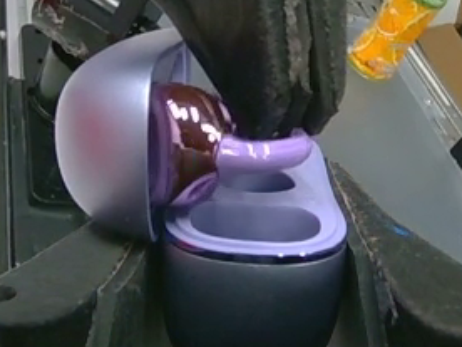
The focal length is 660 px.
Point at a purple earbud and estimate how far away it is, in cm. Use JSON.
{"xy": [196, 146], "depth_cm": 9.3}
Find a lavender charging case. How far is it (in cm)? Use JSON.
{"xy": [256, 255], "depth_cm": 8.5}
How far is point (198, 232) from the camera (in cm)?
9.2
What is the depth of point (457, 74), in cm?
217.2
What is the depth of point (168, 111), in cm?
9.2
